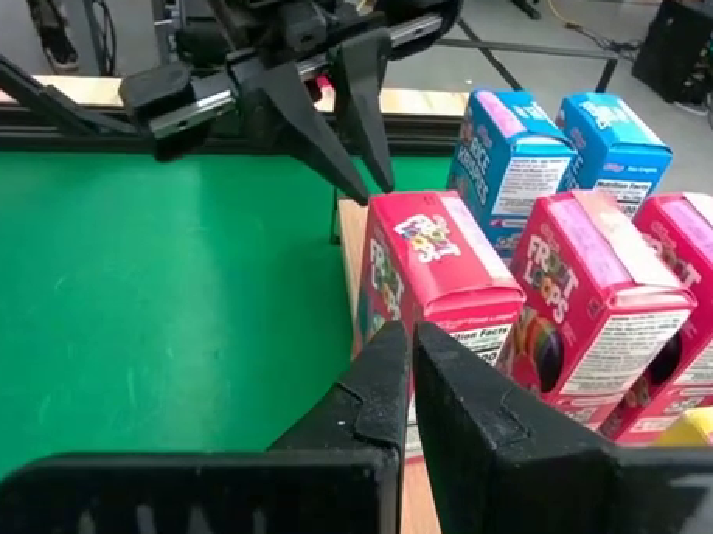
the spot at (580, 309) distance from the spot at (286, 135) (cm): 16.6
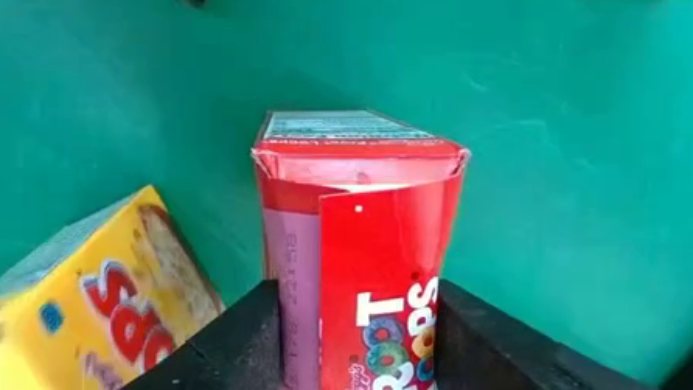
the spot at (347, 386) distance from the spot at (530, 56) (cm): 17.7
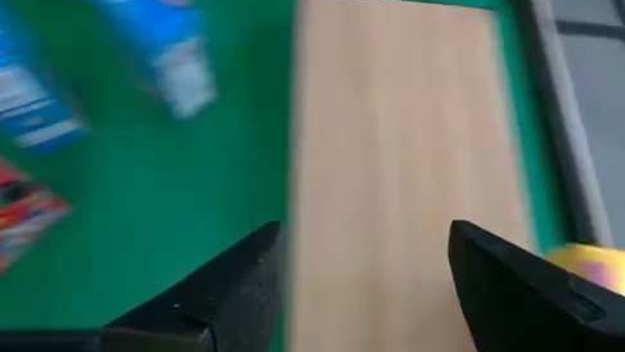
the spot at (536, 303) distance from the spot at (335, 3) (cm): 38.9
